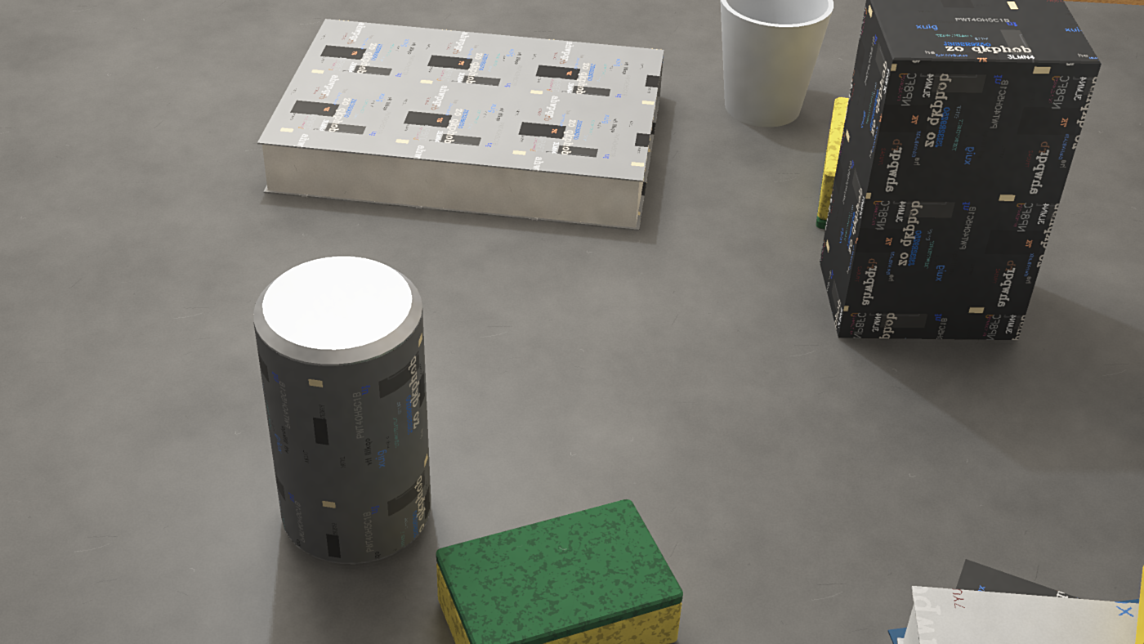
Tell me how far into the scene the cup at pixel [770, 56] sits, measured from the camera. [inches]
Answer:
34.1 inches
How far off is the book at pixel [468, 124] from whoever took this picture in inches?
Answer:
32.8 inches
The point at [426, 76] and the book at pixel [468, 124]: distance in inches?
Answer:
2.4 inches
depth of the sponge at pixel [562, 583]
[inches]
Answer:
22.7 inches
From the cup at pixel [770, 56], how far is the sponge at pixel [562, 583] in inches?
Answer:
16.2 inches
Is the can at pixel [346, 407] more in the foreground than the point at [849, 55]?
Answer:
yes
